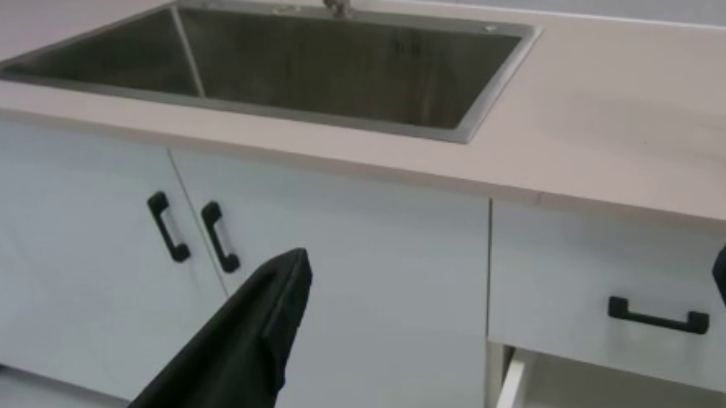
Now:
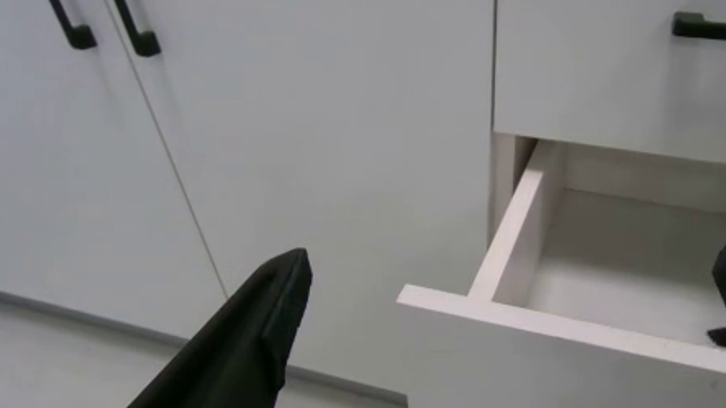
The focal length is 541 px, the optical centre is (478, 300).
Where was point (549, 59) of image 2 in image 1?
[527, 310]
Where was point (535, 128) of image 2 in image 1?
[517, 341]
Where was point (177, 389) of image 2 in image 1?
on the gripper
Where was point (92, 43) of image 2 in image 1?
[187, 255]
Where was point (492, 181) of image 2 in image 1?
[487, 367]
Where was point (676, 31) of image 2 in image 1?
[610, 311]
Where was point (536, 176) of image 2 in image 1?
[520, 366]
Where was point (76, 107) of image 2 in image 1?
[167, 288]
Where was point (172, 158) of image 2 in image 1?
hidden
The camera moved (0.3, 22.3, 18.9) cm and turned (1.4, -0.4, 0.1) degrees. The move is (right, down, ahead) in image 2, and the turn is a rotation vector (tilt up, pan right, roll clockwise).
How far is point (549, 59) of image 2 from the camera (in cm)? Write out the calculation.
Same point in image 1: (527, 310)
Lens distortion: small
With the camera's turn undone = (527, 310) rotated by (-1.4, 0.4, -0.1) degrees = (531, 323)
Parallax in y = 323 − 59 = 264 px
Pixels from centre = 323 − 300 = 23 px
Depth = (focal length × move down − pixels from centre × move ahead) ÷ parallax = (541 × 22.3 − 23 × 18.9) ÷ 264 = (12064.3 − 434.7) ÷ 264 = 11629.6 ÷ 264 = 44.1 cm
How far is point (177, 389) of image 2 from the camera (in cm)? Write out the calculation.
Same point in image 1: it moves with the camera, so can't triangulate
Depth ≈ 8.6 cm
